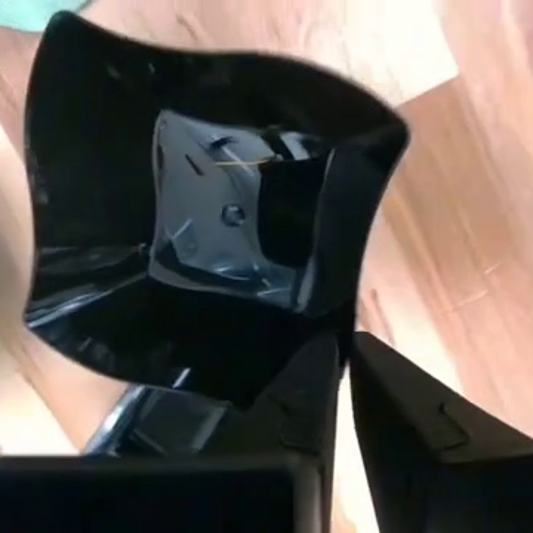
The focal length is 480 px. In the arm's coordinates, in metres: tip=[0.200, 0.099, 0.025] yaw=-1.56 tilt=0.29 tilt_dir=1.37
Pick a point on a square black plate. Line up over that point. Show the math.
Square black plate: at (190, 222)
Going straight down, the gripper lands at: (373, 293)
Error right in the image ≈ -0.047 m
Error up in the image ≈ 0.024 m
Image right, in the arm's axes = (cos(yaw), sin(yaw)) = (cos(-1.56), sin(-1.56)) = (0.011, -1.000)
Image up, in the arm's axes = (-sin(yaw), cos(yaw)) = (1.000, 0.011)
Move = error right · image right + error up · image up = -0.047 · (0.011, -1.000) + 0.024 · (1.000, 0.011) = (0.023, 0.047) m
New position = tip + move = (0.200, 0.099) + (0.023, 0.047) = (0.223, 0.146) m
Length of the move = √(0.023² + 0.047²) = 0.052 m
Lined up before moving (within 0.02 m)? 0.052 ≥ 0.02, so no
